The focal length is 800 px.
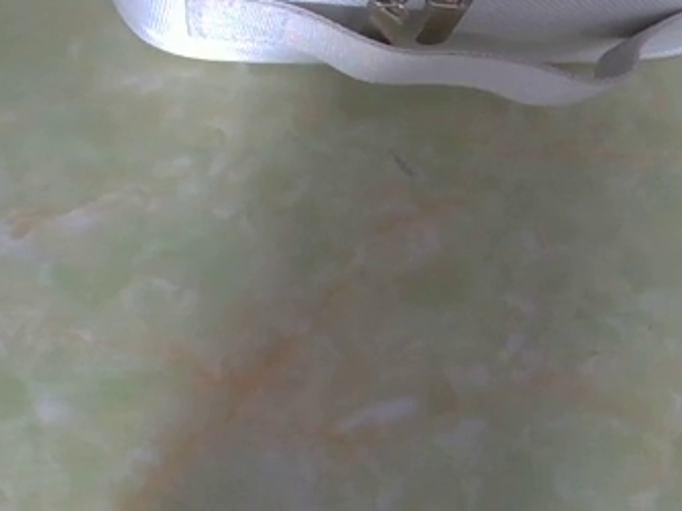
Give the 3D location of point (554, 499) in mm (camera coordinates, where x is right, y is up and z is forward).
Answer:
(74, -84, 287)

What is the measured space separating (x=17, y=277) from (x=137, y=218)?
4.4 cm

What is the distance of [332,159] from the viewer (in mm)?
289

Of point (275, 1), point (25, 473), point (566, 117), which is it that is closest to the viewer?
point (275, 1)

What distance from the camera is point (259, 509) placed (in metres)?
0.270

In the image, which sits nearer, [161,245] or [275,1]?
[275,1]

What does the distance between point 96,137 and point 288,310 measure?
90mm

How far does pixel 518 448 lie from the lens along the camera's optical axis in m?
0.287

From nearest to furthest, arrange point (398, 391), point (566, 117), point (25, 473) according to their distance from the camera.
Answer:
point (25, 473) < point (398, 391) < point (566, 117)

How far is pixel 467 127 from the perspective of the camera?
11.79 inches

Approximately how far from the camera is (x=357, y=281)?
28.5cm

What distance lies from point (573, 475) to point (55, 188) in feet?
0.672

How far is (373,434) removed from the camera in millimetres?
279

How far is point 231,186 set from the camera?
11.08 inches

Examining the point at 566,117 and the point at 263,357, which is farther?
the point at 566,117

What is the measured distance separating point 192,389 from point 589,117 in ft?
0.590

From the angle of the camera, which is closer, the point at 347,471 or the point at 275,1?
the point at 275,1

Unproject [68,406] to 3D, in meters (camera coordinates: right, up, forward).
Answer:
(-0.089, -0.048, 0.264)

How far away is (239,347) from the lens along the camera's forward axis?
0.903 feet

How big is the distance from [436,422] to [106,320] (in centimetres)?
11.7

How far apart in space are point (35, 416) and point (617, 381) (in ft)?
0.660

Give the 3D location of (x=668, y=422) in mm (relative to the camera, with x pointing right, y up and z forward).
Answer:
(118, -60, 298)

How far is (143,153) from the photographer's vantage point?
0.911 ft
